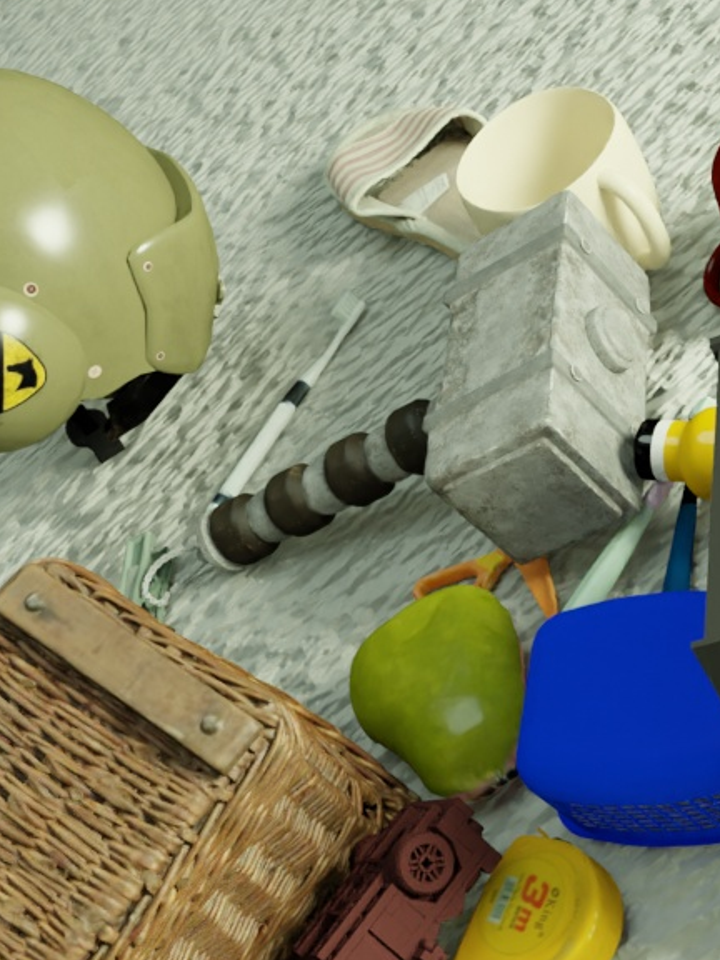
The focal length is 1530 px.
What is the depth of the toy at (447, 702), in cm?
69.7
